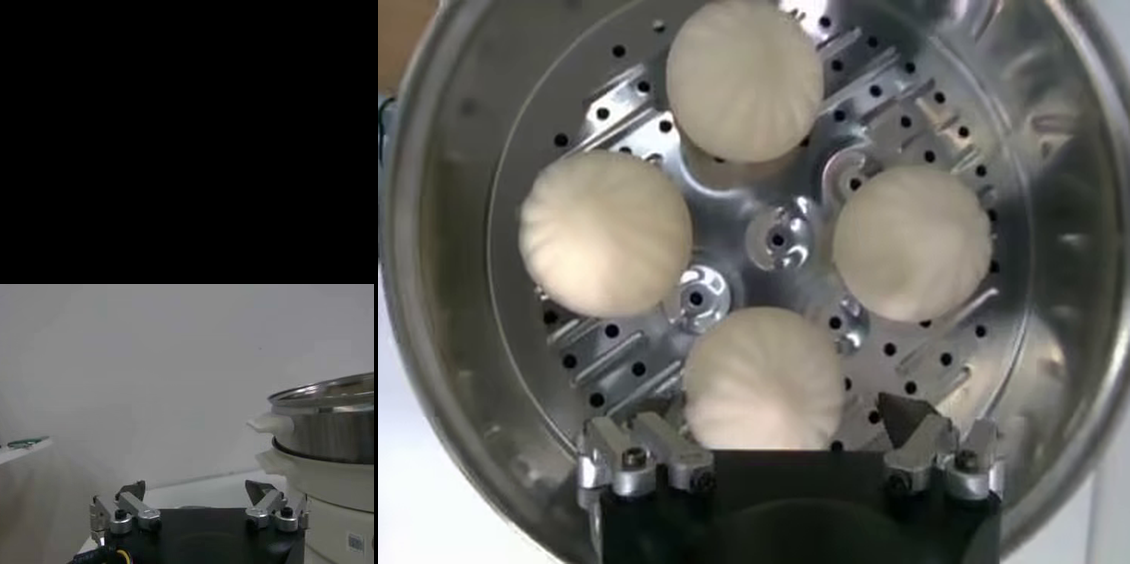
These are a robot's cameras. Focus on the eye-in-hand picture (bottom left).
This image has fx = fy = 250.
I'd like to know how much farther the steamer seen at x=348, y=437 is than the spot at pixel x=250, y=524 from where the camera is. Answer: about 10.2 cm
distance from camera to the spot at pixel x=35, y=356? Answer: about 70.2 cm
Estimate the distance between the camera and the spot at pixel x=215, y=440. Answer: about 70.2 cm
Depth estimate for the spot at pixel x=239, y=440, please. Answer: about 69.8 cm
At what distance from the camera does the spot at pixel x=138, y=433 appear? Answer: about 71.4 cm
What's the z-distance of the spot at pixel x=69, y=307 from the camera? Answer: about 67.7 cm
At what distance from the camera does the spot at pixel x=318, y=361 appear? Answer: about 65.3 cm
